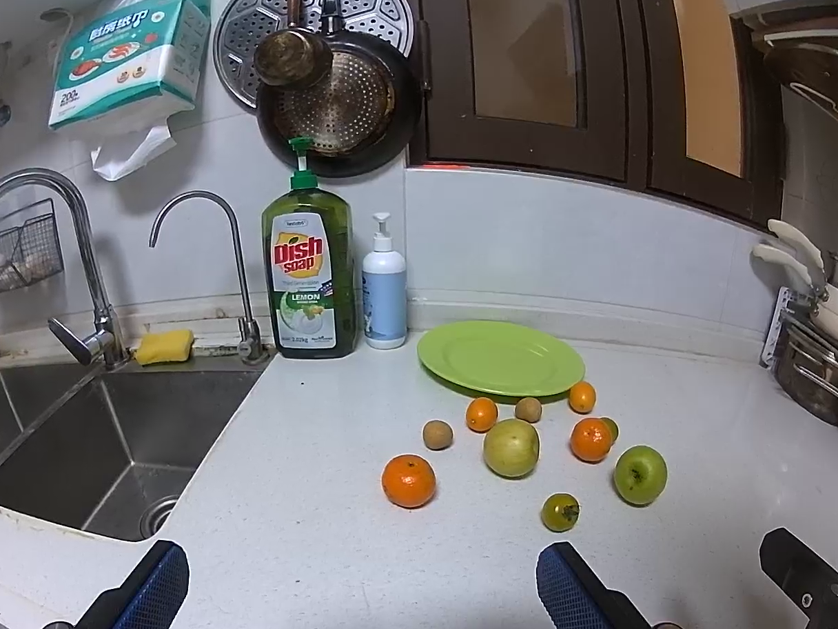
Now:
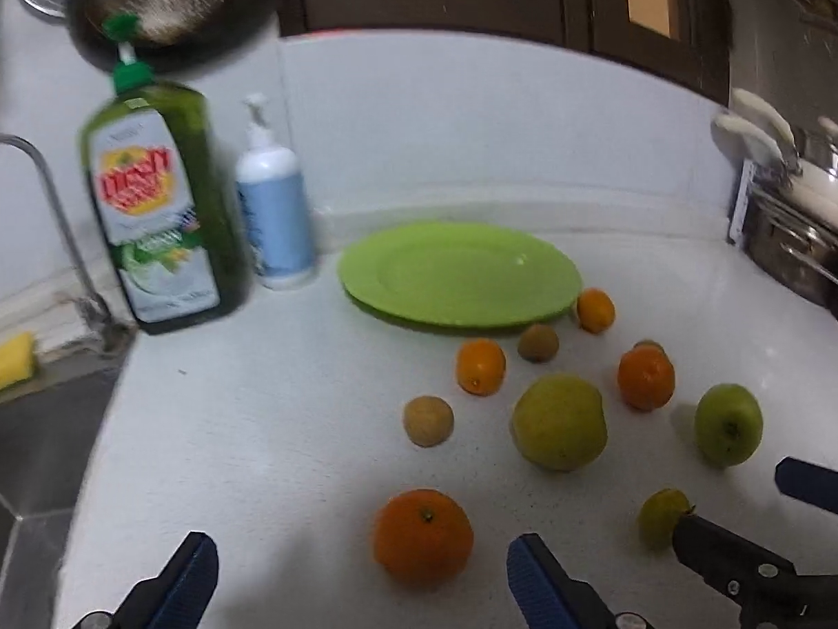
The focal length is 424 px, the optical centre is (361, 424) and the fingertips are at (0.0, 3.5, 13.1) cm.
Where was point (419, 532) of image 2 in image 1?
[404, 471]
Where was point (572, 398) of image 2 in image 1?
[513, 429]
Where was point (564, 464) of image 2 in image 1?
[505, 470]
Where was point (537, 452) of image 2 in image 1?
[489, 459]
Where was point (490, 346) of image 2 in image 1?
[489, 402]
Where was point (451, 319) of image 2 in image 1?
[478, 386]
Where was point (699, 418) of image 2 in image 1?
[618, 467]
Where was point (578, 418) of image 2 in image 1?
[515, 441]
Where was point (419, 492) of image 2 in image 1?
[411, 455]
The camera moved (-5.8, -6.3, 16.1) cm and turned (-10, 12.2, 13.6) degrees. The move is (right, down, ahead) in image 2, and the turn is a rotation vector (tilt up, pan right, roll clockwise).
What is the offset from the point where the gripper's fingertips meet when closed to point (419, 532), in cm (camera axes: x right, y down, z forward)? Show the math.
Match in image 1: (404, 471)
Lens distortion: small
Without the rotation = (404, 471) rotated by (10, -12.2, -13.6) degrees = (315, 397)
Disparity in y = 397 - 532 = -135 px
Pixels from centre = 397 - 424 = -27 px
Depth = (focal length * move down - pixels from centre * move ahead) / disparity = (424 * (-6.3) - (-27) * 16.1) / (-135) = (-2671.2 - (-434.7)) / (-135) = -2236.5 / (-135) = 16.6 cm
Right of the camera ≈ 2.3 cm
Down from the camera ≈ 4.4 cm
Offset = (right, down, depth) - fingertips = (2.3, 4.4, 16.6) - (0.0, 3.5, 13.1) = (2.3, 0.9, 3.5) cm
Would the fingertips close on that exact spot? no
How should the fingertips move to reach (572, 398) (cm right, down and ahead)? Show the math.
Match in image 1: (513, 429)
Lens distortion: significant, but it mostly cancels in the depth
Without the rotation = (513, 429) rotated by (10, -12.2, -13.6) degrees = (408, 332)
Disparity in x = 408 - 572 = -164 px
Pixels from centre = 408 - 361 = 47 px
Depth = (focal length * move right - pixels from centre * move ahead) / disparity = (424 * (-5.8) - 47 * 16.1) / (-164) = (-2459.2 - 756.7) / (-164) = -3215.9 / (-164) = 19.6 cm
Right of the camera ≈ 10.7 cm
Down from the camera ≈ -1.3 cm
Offset = (right, down, depth) - fingertips = (10.7, -1.3, 19.6) - (0.0, 3.5, 13.1) = (10.7, -4.8, 6.5) cm
Would the fingertips close on that exact spot? no
